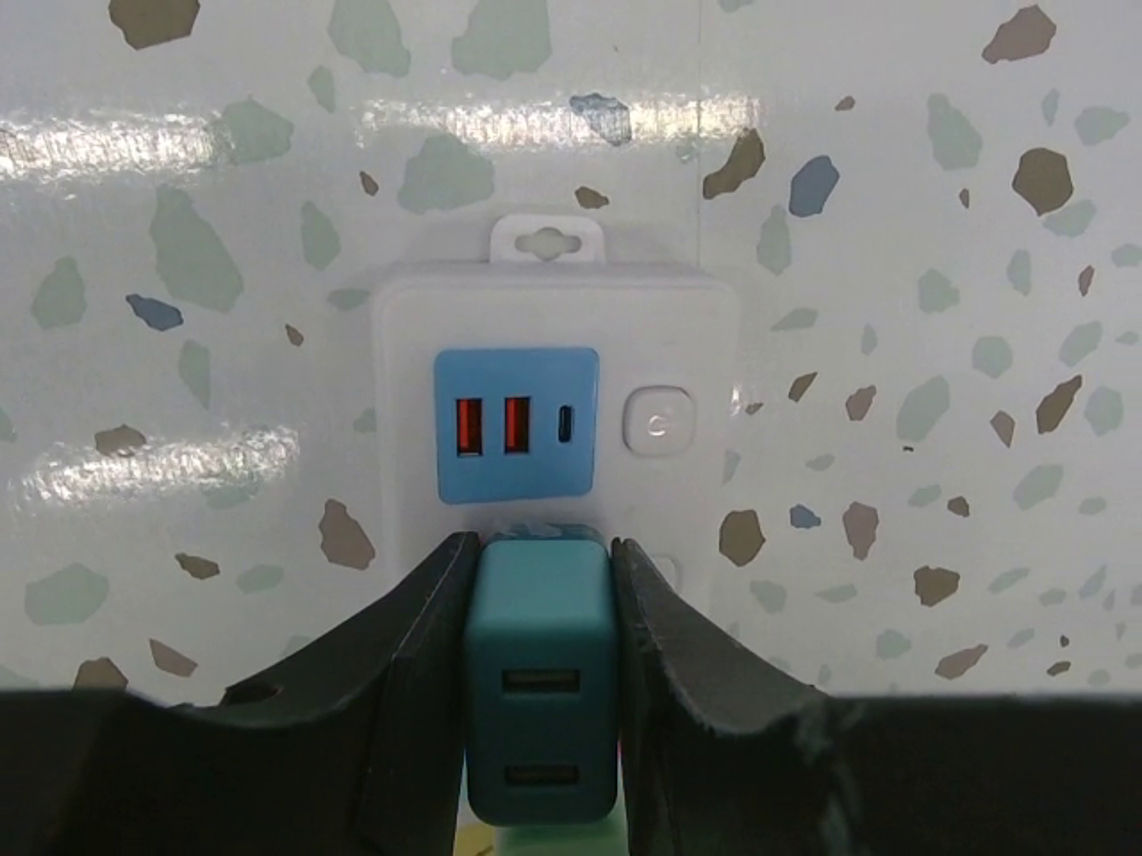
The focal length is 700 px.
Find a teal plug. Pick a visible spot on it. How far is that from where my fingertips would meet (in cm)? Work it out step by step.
Where the fingertips would meet: at (543, 548), depth ≈ 14.8 cm
Teal plug: at (541, 633), depth ≈ 10.9 cm
Forward = object depth − fingertip depth = 10.9 − 14.8 = -3.9 cm
Right of the fingertips ≈ 0.2 cm
Down from the fingertips ≈ 0.7 cm
Total distance = √(forward² + right² + down²) = √((-3.9)² + 0.2² + 0.7²) = 4.0 cm
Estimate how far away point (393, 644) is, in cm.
8.7
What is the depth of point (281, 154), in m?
0.146
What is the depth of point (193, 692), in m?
0.182
